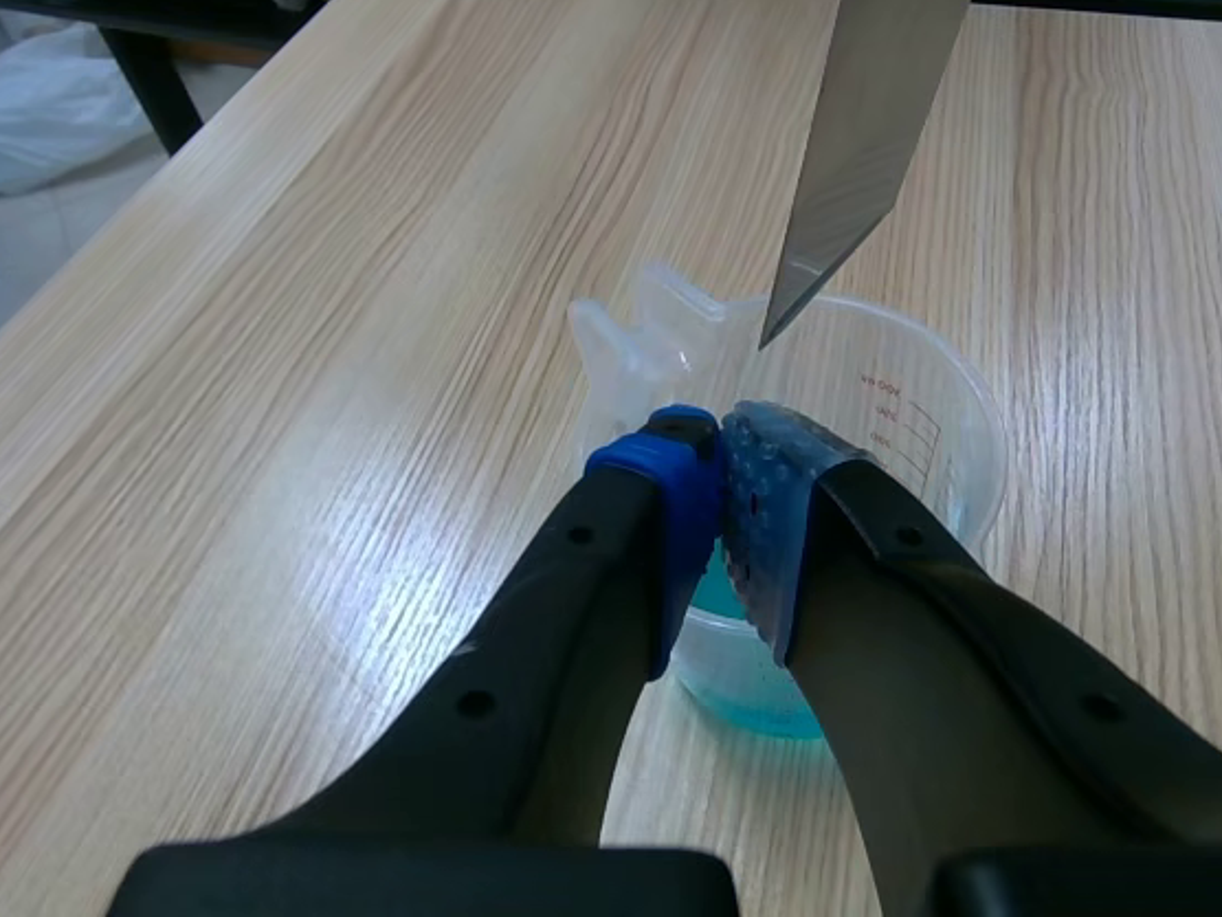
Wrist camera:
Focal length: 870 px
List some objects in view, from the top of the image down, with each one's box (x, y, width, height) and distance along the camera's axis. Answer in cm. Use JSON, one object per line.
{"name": "blue plastic object", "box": [721, 400, 152, 266], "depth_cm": 9.3}
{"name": "blue plastic object", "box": [585, 405, 140, 275], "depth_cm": 9.9}

